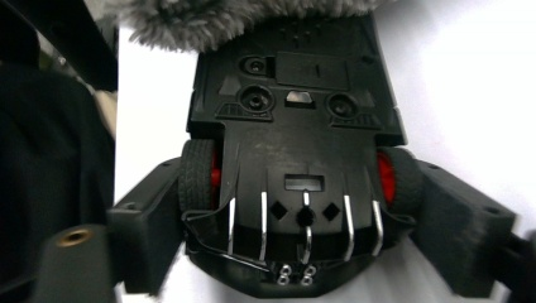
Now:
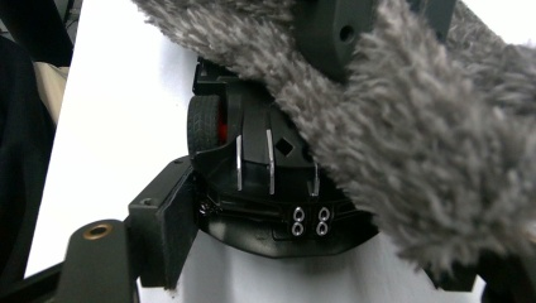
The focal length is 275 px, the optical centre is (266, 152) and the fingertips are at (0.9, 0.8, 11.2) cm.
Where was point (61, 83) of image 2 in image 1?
[114, 105]
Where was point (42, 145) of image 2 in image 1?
[109, 166]
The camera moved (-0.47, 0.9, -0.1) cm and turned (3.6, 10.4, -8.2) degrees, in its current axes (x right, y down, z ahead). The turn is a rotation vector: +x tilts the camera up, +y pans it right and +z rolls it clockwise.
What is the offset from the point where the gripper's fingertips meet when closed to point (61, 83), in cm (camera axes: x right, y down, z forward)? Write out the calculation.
Same point in image 1: (114, 105)
Lens distortion: small
Without the rotation = (114, 105) rotated by (-3.6, -10.4, 8.2) degrees = (52, 90)
Shift in x = 52 - 61 = -9 px, too small to triangulate
Depth ~ 23.8 cm
Right of the camera ~ -18.0 cm
Down from the camera ~ -6.0 cm
From the fingertips = (right, down, depth) - fingertips = (-18.0, -6.0, 23.8) - (0.9, 0.8, 11.2) = (-18.9, -6.8, 12.6) cm
Between the fingers? no
